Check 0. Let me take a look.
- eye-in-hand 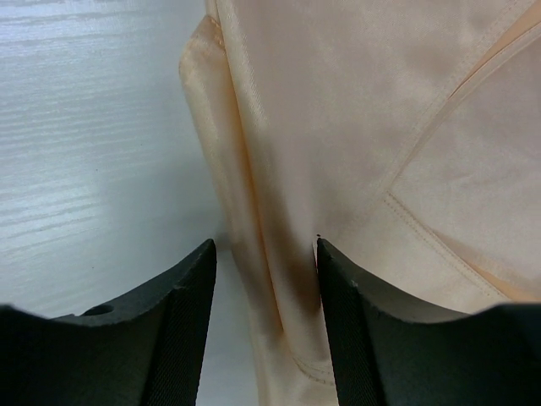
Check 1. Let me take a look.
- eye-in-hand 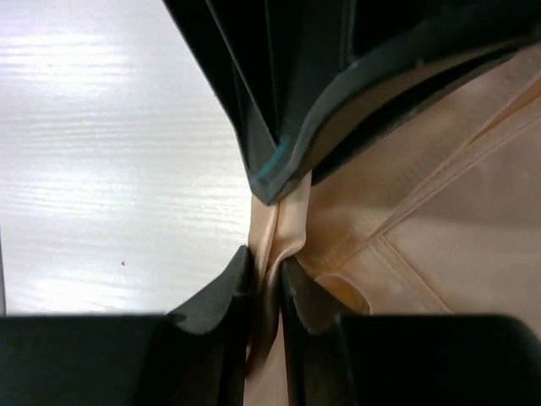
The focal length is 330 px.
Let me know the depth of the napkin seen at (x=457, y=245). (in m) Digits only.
0.134
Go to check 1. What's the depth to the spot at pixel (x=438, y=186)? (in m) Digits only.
0.133
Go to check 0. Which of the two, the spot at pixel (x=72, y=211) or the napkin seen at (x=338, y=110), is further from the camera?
napkin seen at (x=338, y=110)
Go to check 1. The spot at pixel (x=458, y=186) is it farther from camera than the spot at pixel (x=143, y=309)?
no
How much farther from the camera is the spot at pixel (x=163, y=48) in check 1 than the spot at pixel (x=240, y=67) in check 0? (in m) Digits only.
0.032
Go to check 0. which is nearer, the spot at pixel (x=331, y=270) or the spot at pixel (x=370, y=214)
spot at pixel (x=331, y=270)
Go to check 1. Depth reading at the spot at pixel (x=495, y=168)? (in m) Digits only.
0.127
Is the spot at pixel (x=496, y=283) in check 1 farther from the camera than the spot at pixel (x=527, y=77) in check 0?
no
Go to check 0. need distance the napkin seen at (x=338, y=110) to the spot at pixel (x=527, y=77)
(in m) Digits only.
0.123
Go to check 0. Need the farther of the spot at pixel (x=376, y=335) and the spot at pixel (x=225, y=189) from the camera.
spot at pixel (x=225, y=189)
